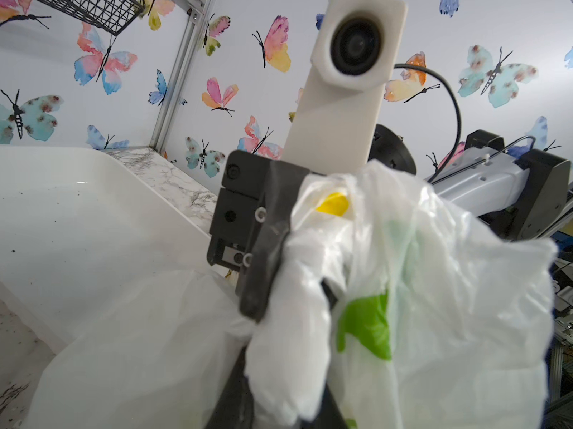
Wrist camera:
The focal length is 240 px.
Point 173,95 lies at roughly 718 millimeters from the camera.
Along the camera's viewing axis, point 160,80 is 674 millimeters out.
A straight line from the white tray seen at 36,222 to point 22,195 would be 63 millimeters long.
